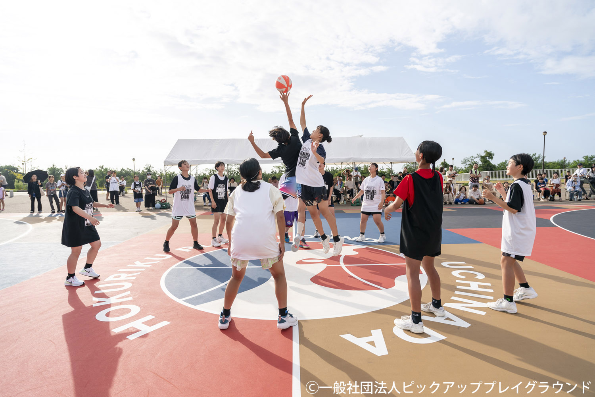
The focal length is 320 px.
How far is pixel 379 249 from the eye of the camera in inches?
286

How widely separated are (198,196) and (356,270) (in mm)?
23744

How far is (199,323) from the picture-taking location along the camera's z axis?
3.67 m

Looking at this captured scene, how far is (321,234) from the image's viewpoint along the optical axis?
19.9 feet

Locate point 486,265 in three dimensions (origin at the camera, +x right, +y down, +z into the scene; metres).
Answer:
(3.41, 1.21, 5.82)

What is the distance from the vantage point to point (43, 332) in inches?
139

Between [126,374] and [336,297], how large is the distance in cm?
257

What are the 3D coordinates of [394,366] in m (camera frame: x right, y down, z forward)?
(0.84, 1.45, 2.79)

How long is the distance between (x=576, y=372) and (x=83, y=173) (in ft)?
21.2

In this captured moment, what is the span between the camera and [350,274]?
5.36 metres

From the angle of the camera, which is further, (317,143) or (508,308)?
(317,143)

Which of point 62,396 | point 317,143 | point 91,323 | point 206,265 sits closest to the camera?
point 62,396

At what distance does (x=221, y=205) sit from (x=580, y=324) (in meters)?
6.54

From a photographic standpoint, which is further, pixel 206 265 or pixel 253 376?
pixel 206 265

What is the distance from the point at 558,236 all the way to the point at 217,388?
963cm

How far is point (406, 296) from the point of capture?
172 inches

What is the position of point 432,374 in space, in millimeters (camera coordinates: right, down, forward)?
(1113, 1457, 2658)

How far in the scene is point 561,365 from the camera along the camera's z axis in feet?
9.11

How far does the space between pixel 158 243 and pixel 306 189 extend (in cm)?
464

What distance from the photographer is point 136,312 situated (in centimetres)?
399

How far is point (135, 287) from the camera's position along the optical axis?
192 inches

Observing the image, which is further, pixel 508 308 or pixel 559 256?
pixel 559 256

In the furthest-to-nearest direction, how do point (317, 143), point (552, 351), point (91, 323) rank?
point (317, 143)
point (91, 323)
point (552, 351)
